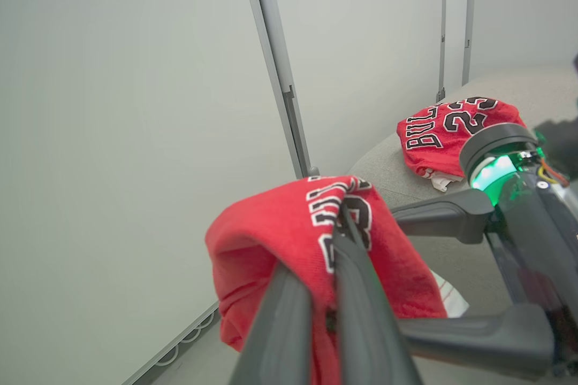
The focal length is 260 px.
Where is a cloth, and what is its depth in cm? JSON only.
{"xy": [433, 132], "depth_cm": 46.2}
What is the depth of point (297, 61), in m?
0.707
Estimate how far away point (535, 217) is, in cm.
10.5
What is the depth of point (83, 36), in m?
0.383
